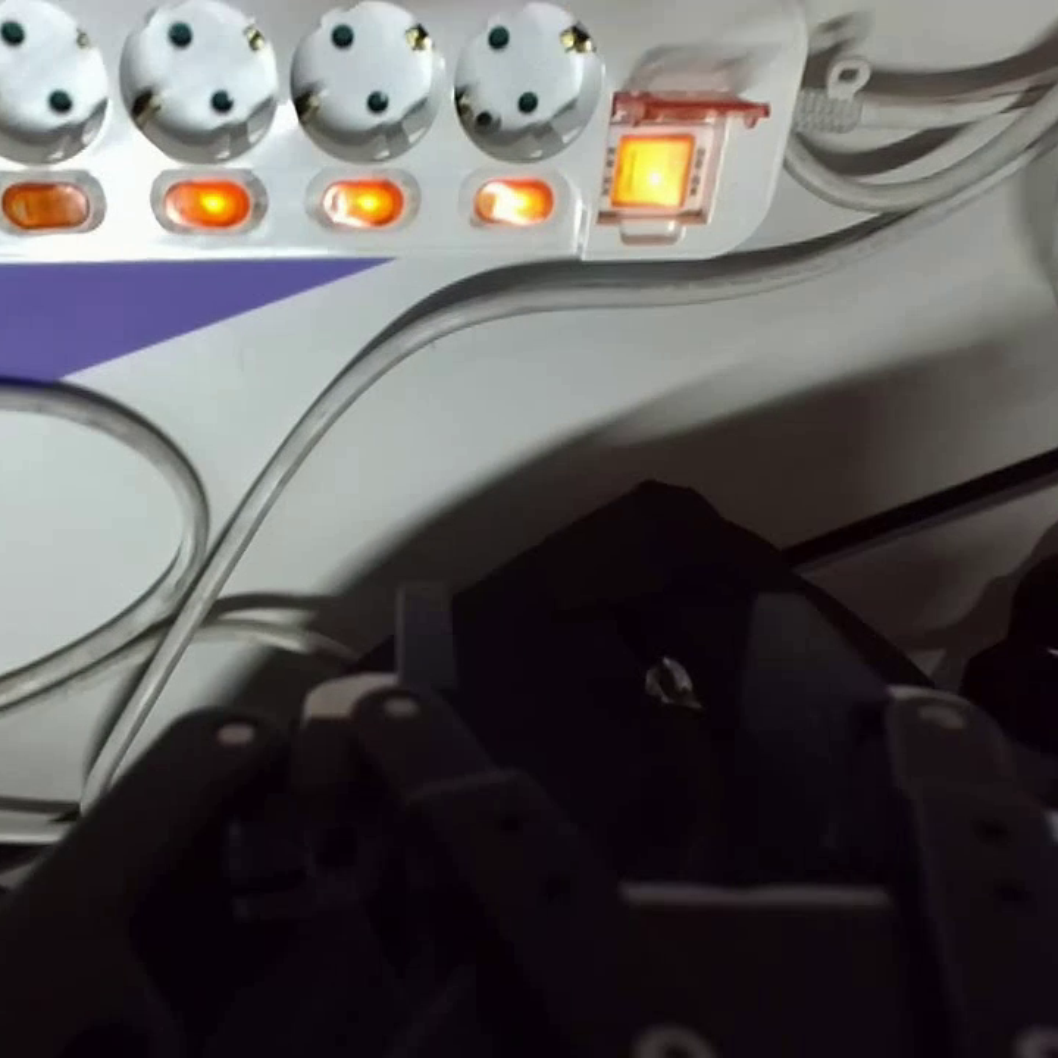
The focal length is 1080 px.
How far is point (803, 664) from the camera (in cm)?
14.6
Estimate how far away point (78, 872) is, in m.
0.095
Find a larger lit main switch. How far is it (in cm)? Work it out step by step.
Location: (648, 171)
Opposite edges: (614, 171), (691, 171)
Size in pixels = 691 − 614 = 77 px
True size ≈ 2.2 cm
Distance from the camera = focal length × true size / size in pixels = 1080 × 2.2 / 77 = 30.9 cm
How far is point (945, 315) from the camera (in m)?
0.382
